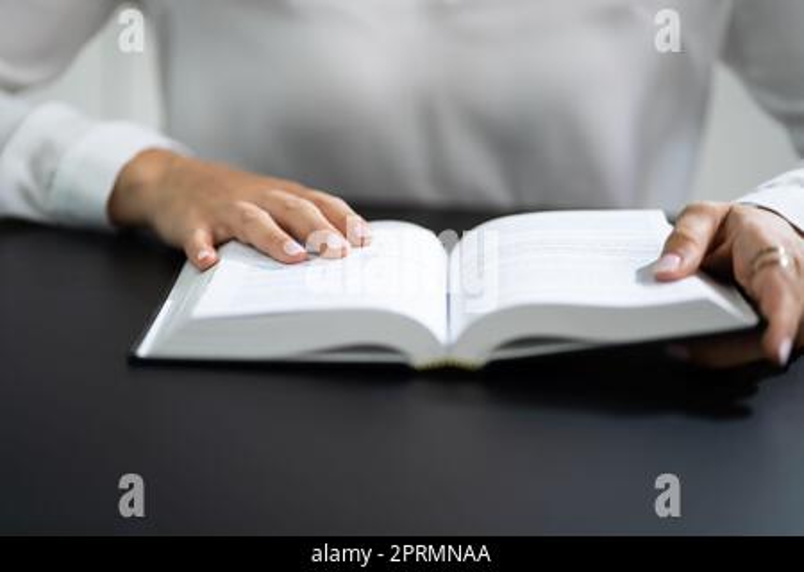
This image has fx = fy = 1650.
What's the distance from my viewpoint to the open book?

88.5 cm

What is the true length of the open book, not its size in pixels?

29.6 cm

what is distance of the shirt cuff at (97, 170) to the camera

108.6 cm

The book page at (565, 265) — depth?

88.0 cm

